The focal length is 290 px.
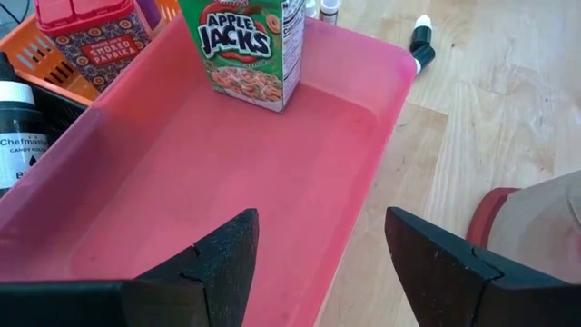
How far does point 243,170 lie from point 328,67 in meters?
0.114

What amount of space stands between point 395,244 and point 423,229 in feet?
0.049

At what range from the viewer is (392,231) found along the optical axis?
0.326 feet

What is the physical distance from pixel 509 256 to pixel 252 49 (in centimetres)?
22.5

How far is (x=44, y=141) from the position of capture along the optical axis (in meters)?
0.209

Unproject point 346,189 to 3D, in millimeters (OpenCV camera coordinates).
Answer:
(43, 18, 238)

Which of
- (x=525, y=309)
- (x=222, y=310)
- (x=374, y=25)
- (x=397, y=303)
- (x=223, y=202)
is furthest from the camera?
(x=374, y=25)

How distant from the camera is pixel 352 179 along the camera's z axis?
24.1 cm

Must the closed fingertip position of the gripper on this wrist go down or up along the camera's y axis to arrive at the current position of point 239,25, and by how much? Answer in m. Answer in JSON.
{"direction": "up", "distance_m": 0.115}

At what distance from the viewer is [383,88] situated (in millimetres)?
244

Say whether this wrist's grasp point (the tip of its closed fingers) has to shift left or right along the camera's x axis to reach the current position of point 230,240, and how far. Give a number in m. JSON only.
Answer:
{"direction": "left", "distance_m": 0.027}

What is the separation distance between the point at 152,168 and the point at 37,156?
74mm

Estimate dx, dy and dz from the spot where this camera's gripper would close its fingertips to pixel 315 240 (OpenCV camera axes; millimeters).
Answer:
(7, 36, 112)

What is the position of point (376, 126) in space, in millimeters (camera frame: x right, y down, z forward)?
(74, -35, 261)

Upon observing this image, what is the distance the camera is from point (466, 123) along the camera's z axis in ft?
0.871

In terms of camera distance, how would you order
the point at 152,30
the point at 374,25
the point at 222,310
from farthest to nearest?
1. the point at 374,25
2. the point at 152,30
3. the point at 222,310

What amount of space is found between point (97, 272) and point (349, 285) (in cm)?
18.1

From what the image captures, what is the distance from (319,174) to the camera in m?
0.243

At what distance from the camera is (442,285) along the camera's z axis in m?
0.072

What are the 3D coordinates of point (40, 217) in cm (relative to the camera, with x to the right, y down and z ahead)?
(-16.1, 3.2, 18.5)

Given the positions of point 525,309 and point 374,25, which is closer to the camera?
point 525,309

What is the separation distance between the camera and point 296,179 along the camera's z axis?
0.241m

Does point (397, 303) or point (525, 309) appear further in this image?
point (397, 303)

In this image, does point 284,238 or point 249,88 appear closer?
point 284,238

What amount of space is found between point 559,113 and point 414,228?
0.952 feet

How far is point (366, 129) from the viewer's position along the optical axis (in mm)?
261

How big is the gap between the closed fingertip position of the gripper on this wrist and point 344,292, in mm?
122
